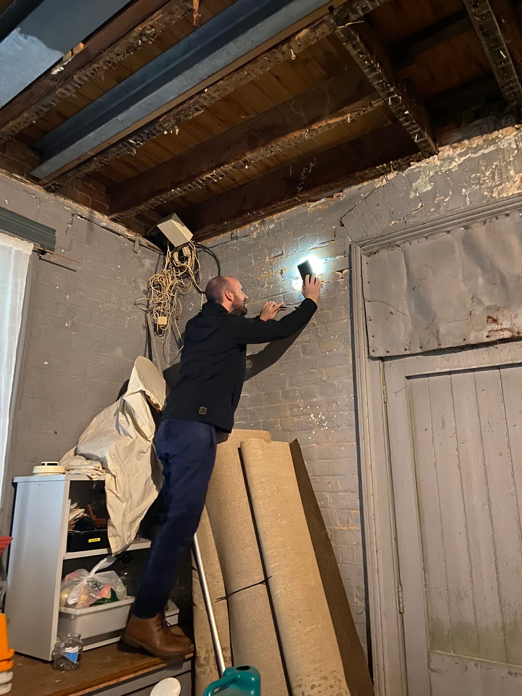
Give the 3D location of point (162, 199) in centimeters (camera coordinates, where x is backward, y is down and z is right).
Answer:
(-312, -92, -61)

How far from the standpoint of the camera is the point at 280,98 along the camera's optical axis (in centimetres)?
264

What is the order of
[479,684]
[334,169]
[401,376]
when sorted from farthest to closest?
[334,169] > [401,376] > [479,684]

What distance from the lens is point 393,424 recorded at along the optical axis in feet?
8.14

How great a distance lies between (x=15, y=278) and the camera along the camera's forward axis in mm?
2693

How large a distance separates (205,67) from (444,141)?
1323 millimetres

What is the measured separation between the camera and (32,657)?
2146 millimetres

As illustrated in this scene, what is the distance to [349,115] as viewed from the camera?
247 centimetres

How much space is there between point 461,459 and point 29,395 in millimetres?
2204

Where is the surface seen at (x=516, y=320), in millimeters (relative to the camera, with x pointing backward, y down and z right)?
(-2236, -122, 1133)

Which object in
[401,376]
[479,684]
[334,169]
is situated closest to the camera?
[479,684]

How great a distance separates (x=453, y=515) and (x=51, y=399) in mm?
2146

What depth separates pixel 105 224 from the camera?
332 centimetres

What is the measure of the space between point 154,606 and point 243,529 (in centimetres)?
49

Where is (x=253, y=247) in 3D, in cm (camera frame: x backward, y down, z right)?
(-329, -65, -5)

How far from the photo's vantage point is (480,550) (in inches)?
84.2

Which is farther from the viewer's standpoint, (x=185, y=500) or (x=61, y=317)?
(x=61, y=317)

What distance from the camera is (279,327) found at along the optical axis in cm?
267

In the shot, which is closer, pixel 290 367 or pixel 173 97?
pixel 173 97

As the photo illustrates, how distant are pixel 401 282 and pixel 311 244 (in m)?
0.66

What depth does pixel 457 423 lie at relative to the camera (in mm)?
2316

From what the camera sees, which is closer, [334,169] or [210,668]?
[210,668]

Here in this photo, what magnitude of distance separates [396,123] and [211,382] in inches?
68.6
